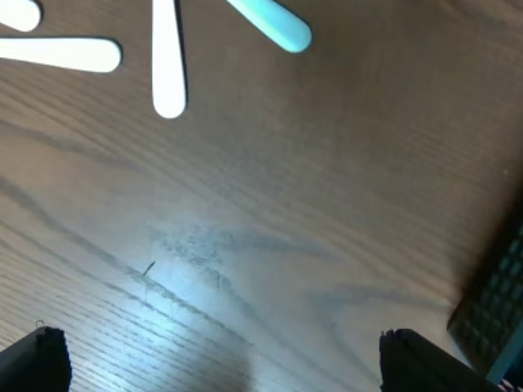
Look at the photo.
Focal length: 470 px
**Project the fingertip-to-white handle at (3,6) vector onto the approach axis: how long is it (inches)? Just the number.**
11.1

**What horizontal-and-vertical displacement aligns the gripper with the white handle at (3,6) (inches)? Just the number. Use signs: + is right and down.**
[-6.0, -1.7]

